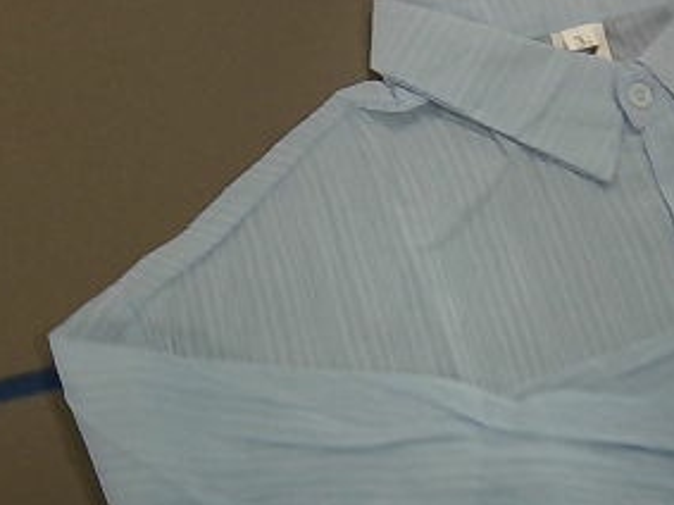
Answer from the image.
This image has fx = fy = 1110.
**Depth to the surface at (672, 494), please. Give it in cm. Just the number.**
44.2

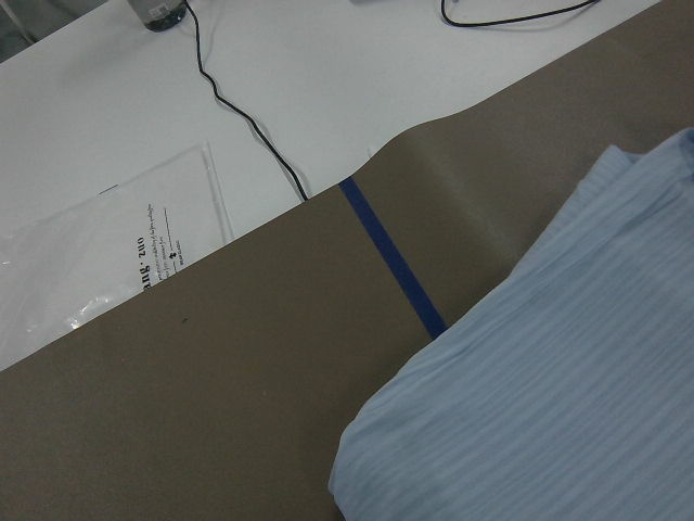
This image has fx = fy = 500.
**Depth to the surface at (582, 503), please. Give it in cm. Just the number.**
20.7

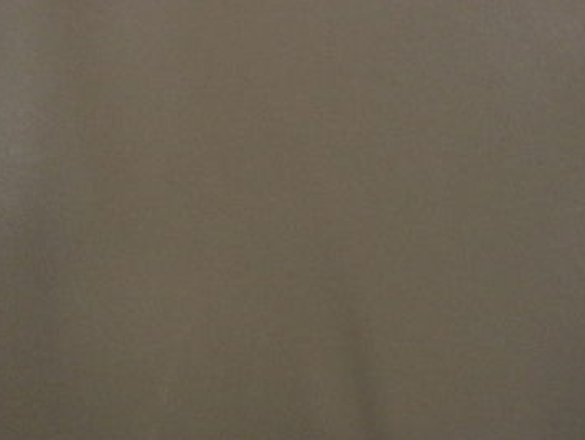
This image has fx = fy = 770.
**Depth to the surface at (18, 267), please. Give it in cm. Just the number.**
27.8

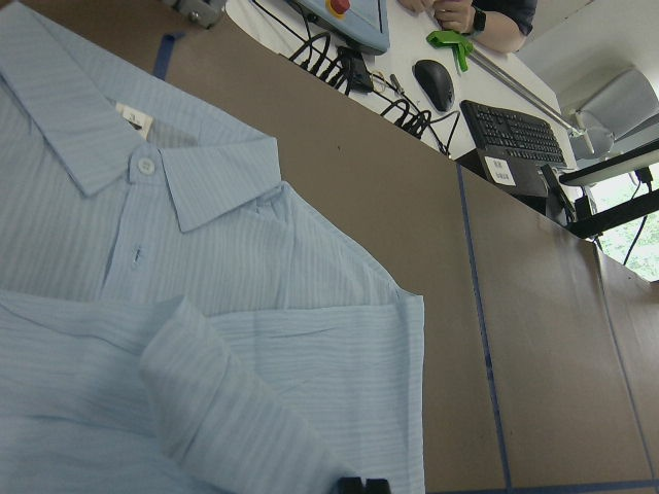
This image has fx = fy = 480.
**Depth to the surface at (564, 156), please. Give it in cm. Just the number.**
127.8

